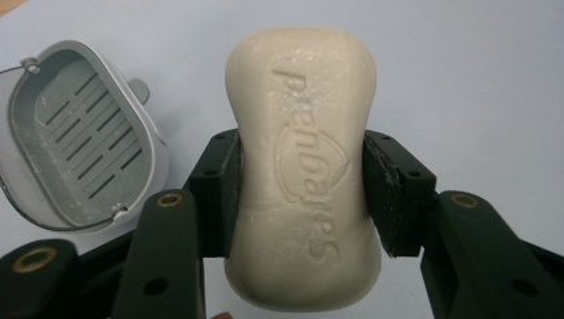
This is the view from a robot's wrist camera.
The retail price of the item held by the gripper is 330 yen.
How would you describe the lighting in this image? Dim and soft.
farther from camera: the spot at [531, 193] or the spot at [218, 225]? the spot at [531, 193]
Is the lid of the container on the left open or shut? The lid of the container is open.
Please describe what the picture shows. A black gripper is holding a cream-coloured bar of soap with embossed lettering above a pale surface, with a grey soap dish to the left.
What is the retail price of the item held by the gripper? The retail price of the item is 330 yen.
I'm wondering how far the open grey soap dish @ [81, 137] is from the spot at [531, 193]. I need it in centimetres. 32.7 cm
